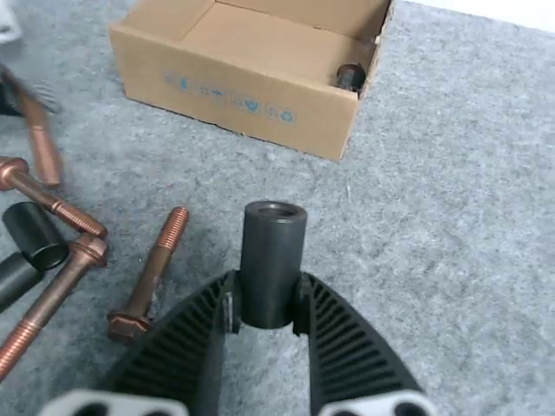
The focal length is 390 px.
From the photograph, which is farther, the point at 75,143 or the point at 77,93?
the point at 77,93

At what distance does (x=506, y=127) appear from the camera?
11.14 inches

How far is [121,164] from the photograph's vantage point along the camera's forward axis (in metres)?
0.233

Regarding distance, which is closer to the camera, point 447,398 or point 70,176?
point 447,398

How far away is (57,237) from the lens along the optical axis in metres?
0.190

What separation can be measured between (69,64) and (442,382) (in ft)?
1.012

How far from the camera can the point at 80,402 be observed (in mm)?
67

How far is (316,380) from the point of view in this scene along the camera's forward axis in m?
0.084

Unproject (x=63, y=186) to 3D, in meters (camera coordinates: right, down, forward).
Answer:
(-0.125, -0.012, 0.220)

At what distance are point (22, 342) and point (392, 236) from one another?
0.603 ft

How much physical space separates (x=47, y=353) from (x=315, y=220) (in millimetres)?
142

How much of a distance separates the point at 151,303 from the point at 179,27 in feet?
0.697

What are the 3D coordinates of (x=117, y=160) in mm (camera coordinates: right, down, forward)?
(-101, -28, 234)

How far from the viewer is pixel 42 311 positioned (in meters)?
0.173

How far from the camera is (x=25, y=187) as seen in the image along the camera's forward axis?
207 millimetres

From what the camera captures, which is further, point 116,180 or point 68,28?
point 68,28

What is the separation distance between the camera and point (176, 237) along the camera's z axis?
0.201 meters

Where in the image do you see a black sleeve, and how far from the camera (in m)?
[272, 247], 0.109 m
